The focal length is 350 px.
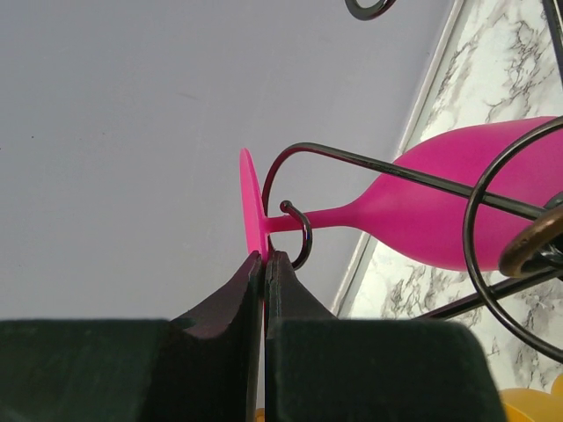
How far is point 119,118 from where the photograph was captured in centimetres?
36.9

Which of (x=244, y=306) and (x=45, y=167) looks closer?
(x=244, y=306)

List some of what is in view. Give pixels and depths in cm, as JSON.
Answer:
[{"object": "bowl", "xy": [534, 406], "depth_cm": 22.5}, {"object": "rack", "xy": [396, 171], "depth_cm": 11.8}]

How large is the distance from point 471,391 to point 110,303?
0.50 m

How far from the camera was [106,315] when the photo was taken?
0.46m

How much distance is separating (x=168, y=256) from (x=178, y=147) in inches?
5.85

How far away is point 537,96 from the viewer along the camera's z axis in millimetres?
371

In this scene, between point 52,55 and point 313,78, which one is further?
point 313,78

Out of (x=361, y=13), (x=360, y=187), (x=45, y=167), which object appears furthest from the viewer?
(x=360, y=187)

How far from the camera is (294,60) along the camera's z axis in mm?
422

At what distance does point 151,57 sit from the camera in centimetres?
35.8

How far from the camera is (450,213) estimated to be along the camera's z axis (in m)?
0.15

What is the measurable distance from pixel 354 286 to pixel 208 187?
0.31 metres

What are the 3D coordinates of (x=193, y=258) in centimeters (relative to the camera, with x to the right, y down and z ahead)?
(-12.8, 6.0, 48.0)

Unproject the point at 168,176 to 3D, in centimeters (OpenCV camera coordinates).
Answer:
(-14.1, -4.8, 41.7)

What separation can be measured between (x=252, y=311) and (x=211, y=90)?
1.179 feet

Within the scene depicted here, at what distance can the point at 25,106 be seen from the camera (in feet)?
1.09

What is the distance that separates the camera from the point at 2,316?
0.40 meters
